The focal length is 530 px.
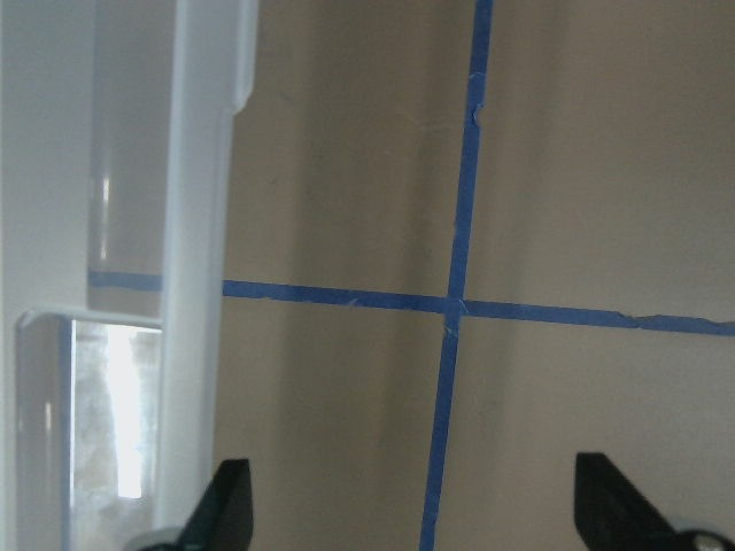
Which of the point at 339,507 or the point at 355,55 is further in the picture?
the point at 339,507

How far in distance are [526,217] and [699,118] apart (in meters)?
0.114

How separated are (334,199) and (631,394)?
223mm

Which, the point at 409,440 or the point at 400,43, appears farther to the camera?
the point at 409,440

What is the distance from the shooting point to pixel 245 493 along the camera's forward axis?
13.9cm

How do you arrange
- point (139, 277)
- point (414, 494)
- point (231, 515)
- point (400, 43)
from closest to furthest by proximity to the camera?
point (231, 515) < point (400, 43) < point (139, 277) < point (414, 494)

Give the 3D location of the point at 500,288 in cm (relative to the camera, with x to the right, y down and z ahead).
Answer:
(7.9, 0.8, 32.6)

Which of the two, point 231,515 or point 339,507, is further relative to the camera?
point 339,507

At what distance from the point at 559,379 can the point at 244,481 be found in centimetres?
25.0

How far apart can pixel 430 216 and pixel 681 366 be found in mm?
186

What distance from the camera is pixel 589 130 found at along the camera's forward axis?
310mm

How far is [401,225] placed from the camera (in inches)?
12.56

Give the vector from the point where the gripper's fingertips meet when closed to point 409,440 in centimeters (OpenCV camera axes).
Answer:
(1.4, 4.8, 18.3)

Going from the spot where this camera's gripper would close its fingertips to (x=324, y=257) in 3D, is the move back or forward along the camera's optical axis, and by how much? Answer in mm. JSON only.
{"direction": "forward", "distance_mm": 162}

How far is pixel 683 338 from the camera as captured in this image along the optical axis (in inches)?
13.06

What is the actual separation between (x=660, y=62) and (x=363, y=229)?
7.66 inches

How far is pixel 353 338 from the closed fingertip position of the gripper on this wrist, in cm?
17.3

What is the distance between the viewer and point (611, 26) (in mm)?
300

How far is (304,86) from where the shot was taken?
30.5cm

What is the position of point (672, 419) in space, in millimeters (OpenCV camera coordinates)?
(194, 92, 341)

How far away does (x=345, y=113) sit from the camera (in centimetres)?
30.8

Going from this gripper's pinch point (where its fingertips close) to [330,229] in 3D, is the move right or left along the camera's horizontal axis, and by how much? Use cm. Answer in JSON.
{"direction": "left", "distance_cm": 3.6}

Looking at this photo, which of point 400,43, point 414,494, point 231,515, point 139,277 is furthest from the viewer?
point 414,494

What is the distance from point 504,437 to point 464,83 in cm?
22.0

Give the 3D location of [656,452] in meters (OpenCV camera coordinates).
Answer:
(0.186, 0.115, 0.345)

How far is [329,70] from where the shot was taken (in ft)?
0.995

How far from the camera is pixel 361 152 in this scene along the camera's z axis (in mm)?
311
